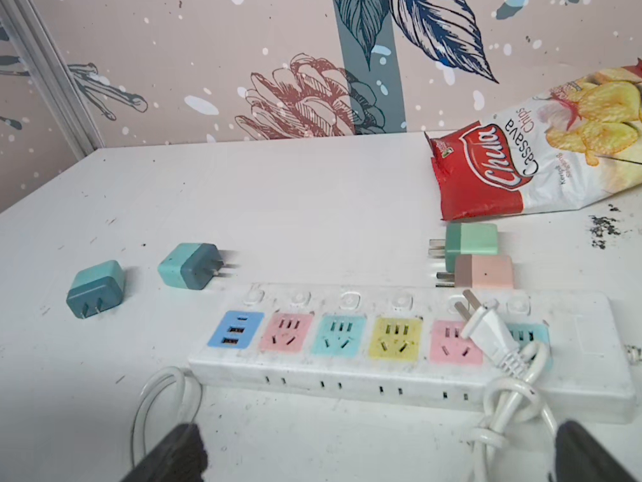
Input: Can you tell how far the long white power strip located at 403,358 is from the camera in millimetres?
Output: 288 mm
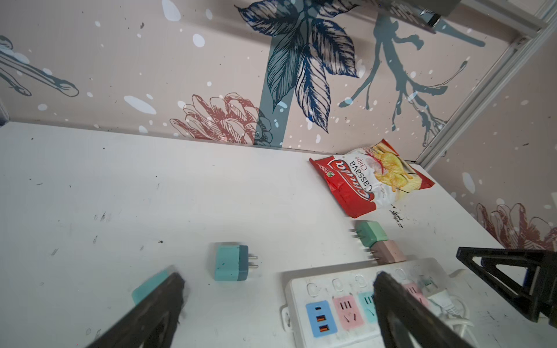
Input: Can you tell how far the teal adapter located at 231,262 is from the camera in millimetres?
Output: 276 mm
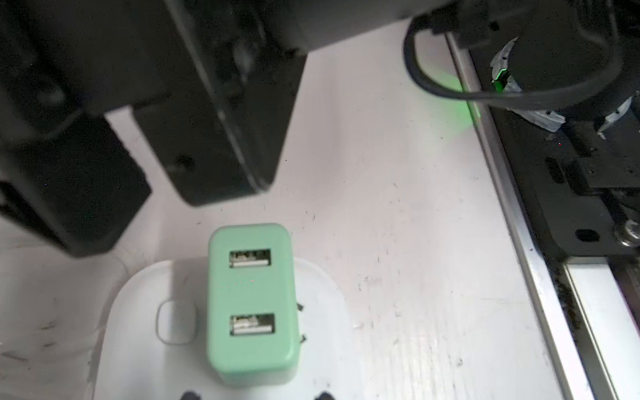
Input: Can you tell how far the mint charger located at 251,304 is from the camera in millimetres?
Output: 109 mm
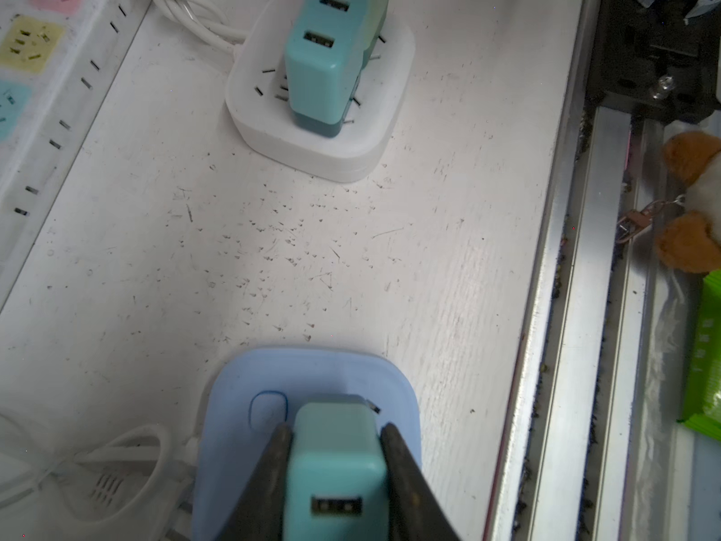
Input: Can you tell how far the light blue socket block located at 315,373 is from the camera in millimetres?
Output: 147 mm
